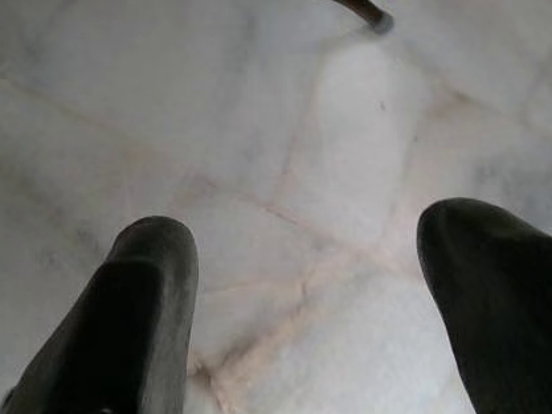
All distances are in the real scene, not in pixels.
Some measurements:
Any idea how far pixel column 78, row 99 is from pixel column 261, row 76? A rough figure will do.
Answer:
Approximately 0.23 meters.
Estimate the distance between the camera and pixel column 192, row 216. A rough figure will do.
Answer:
About 0.65 meters from the camera.
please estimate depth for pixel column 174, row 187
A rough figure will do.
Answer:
Approximately 0.65 meters.
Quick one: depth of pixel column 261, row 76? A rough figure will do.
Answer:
That's 0.69 meters.
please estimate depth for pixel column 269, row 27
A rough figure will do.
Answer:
Its depth is about 0.70 meters.
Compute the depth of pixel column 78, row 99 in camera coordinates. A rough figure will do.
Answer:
That's 0.65 meters.
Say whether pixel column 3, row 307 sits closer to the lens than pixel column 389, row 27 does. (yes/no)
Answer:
yes
